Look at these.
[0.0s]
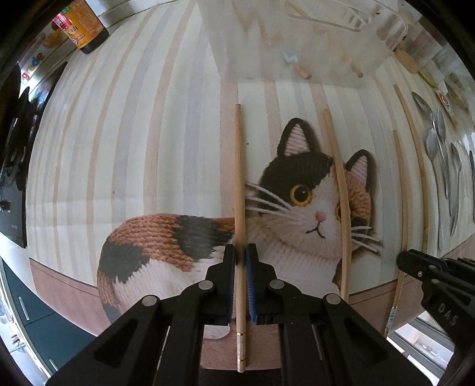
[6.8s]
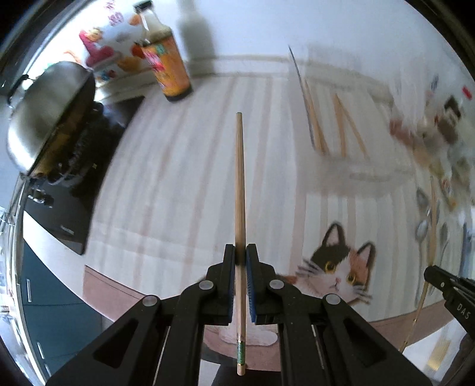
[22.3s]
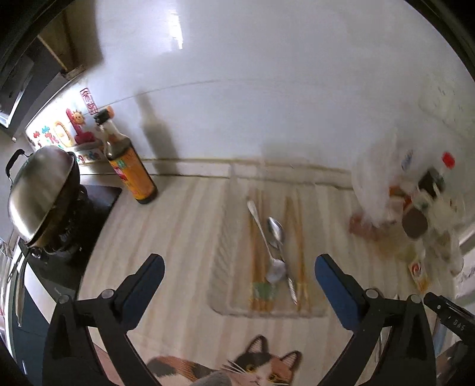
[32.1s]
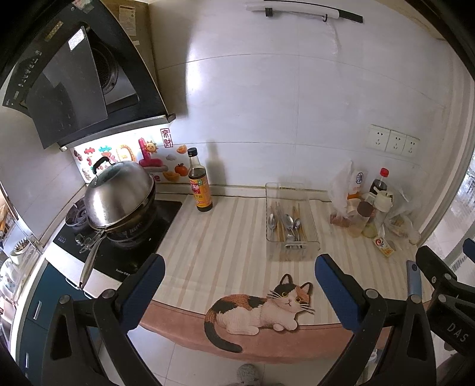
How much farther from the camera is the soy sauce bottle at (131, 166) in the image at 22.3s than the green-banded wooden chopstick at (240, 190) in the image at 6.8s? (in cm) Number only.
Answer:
18.7
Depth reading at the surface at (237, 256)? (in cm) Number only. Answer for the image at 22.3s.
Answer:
32.2
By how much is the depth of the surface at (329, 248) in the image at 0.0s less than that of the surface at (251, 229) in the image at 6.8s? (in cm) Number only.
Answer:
11.9
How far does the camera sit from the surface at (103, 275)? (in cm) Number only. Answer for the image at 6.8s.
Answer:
23.9
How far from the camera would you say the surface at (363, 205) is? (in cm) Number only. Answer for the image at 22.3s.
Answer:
29.5
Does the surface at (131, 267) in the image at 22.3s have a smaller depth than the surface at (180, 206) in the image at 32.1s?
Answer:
yes
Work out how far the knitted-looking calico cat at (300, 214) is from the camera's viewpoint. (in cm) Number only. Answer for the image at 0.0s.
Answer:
13.0
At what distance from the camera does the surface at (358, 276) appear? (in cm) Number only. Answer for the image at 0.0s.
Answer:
12.4
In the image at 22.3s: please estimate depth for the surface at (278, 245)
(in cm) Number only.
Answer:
33.0
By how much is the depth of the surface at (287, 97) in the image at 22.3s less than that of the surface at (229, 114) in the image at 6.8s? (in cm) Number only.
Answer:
5.0
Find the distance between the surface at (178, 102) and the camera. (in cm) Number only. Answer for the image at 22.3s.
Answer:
30.4
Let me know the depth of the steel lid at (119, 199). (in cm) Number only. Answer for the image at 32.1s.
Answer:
46.9
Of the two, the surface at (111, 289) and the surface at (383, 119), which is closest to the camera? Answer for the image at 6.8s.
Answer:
surface at (111, 289)
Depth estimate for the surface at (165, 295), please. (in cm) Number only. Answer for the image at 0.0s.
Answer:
12.8
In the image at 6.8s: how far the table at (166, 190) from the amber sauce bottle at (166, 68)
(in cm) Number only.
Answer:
23.6
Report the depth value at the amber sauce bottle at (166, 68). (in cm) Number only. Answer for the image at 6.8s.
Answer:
25.5
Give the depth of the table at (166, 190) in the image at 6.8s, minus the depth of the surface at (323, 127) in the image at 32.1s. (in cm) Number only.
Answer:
-23.1
